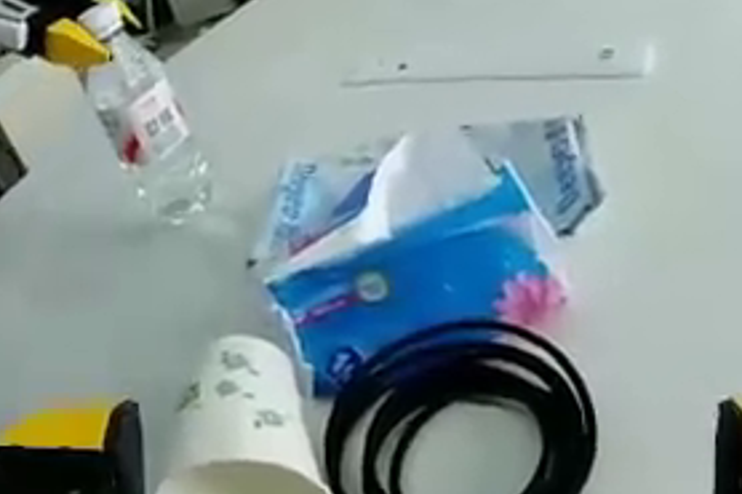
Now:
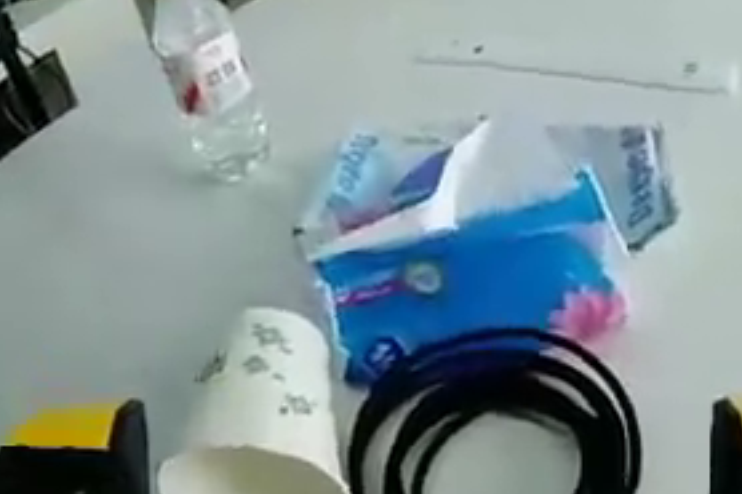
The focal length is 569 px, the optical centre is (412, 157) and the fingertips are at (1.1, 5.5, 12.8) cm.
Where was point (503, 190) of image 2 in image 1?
[430, 196]
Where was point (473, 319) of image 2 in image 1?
[423, 318]
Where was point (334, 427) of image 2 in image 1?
[307, 434]
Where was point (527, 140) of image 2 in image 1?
[448, 145]
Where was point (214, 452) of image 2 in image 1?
[200, 471]
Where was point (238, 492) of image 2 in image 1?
out of view
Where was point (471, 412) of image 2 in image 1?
[435, 404]
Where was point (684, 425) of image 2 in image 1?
[636, 390]
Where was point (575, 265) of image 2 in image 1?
[509, 255]
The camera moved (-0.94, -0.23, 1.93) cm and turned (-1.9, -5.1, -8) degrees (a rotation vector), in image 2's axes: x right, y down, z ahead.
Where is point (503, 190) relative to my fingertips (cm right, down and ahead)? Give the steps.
Match in image 1: (430, 196)
Lens distortion: small
With the camera's turn undone = (430, 196) rotated by (1.9, 5.1, 8) degrees = (476, 183)
Shift in x = 476 - 503 = -27 px
Pixels from centre = 476 - 412 = 64 px
Depth = (focal length × move right - pixels from centre × move ahead) / shift = (569 × (-0.94) - 64 × 1.93) / (-27) = (-534.86 - 123.52) / (-27) = -658.38 / (-27) = 24.4 cm
Right of the camera = (x - centre x) × depth / focal length = (503 - 412) × 24.4 / 569 = 3.9 cm
Down from the camera = (y - centre y) × depth / focal length = (190 - 157) × 24.4 / 569 = 1.4 cm
Offset = (right, down, depth) - fingertips = (3.9, 1.4, 24.4) - (1.1, 5.5, 12.8) = (2.8, -4.1, 11.6) cm
If I closed now, would that point be between the fingertips? no
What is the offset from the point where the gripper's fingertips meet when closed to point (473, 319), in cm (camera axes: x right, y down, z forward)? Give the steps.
Match in image 1: (423, 318)
Lens distortion: too large to triangulate
Depth ≈ 24.6 cm
Right of the camera ≈ 2.7 cm
Down from the camera ≈ 7.2 cm
Offset = (right, down, depth) - fingertips = (2.7, 7.2, 24.6) - (1.1, 5.5, 12.8) = (1.6, 1.7, 11.8) cm
If I closed now, would that point be between the fingertips? no
